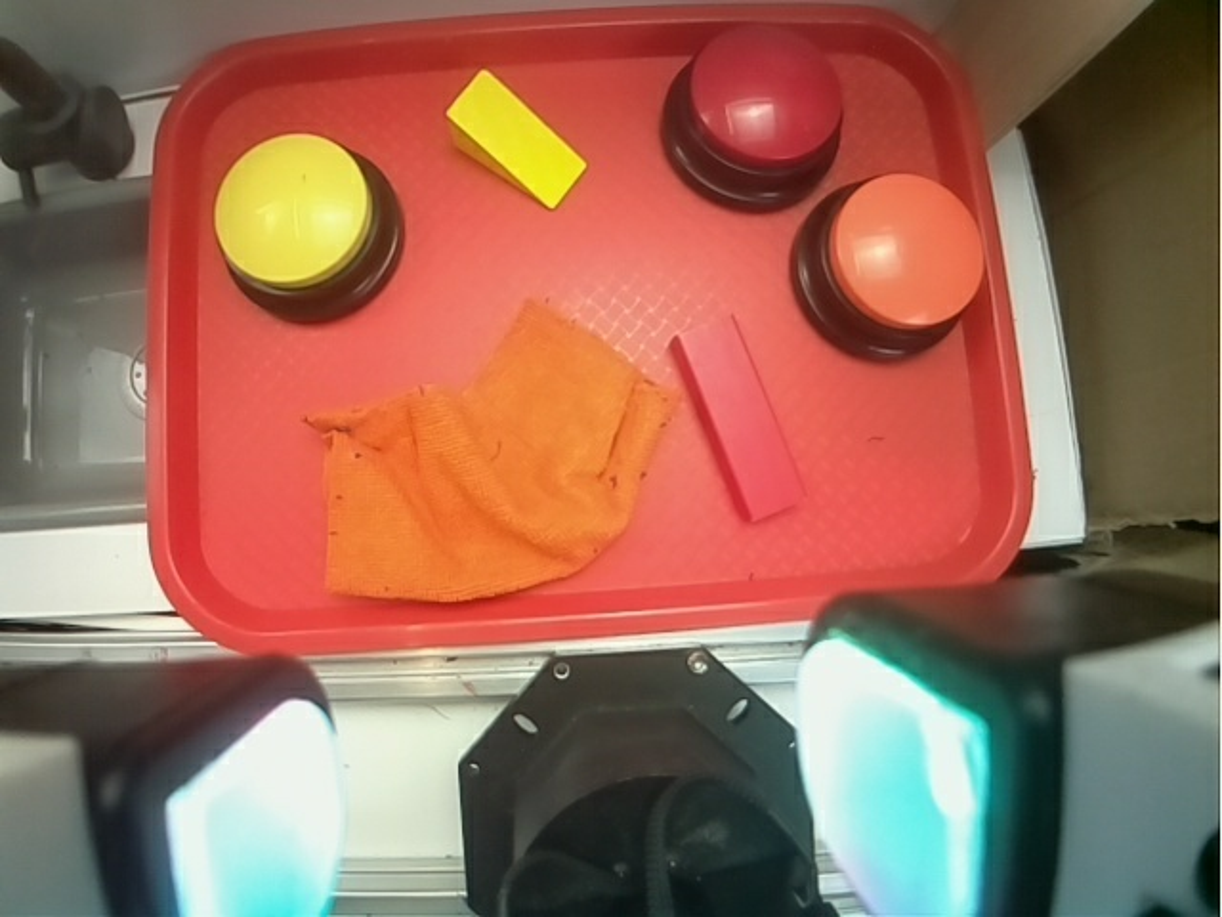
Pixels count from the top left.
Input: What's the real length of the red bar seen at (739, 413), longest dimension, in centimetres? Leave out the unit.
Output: 9.2
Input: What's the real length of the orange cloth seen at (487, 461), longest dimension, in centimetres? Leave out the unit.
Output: 16.9
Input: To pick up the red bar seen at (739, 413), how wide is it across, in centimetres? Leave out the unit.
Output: 3.2
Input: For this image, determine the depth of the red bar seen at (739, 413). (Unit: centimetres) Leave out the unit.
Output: 29.1
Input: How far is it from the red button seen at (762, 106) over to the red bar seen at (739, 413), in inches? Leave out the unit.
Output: 5.5
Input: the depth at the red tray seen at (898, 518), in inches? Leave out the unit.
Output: 11.8
